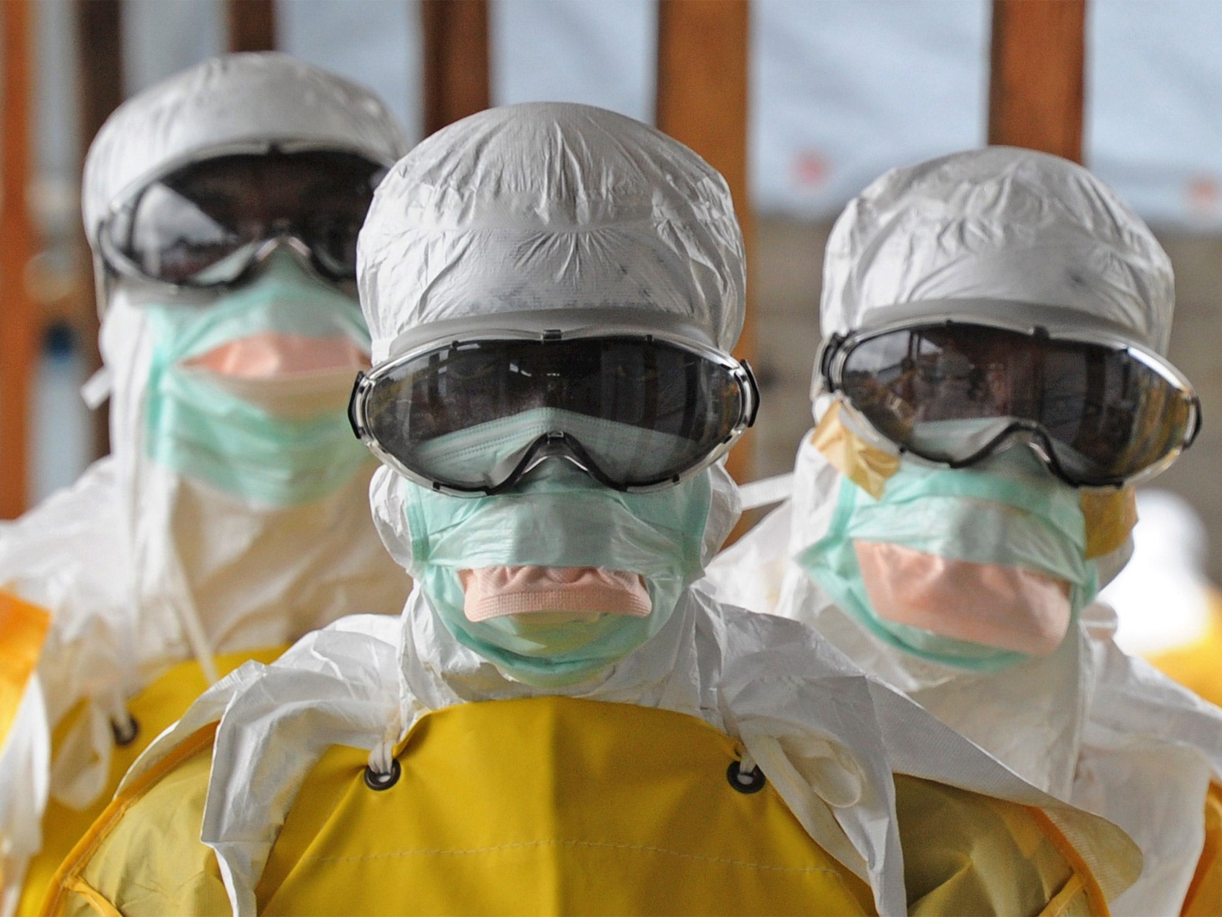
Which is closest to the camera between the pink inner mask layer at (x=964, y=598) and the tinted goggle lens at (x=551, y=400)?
The nearer one is the tinted goggle lens.
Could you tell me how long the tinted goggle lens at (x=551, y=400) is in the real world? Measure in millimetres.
Roughly 167 millimetres at its longest.
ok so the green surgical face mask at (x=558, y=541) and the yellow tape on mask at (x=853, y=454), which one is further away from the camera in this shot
The yellow tape on mask is further.
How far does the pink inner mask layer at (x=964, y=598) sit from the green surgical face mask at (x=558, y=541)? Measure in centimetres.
Just about 27 centimetres.
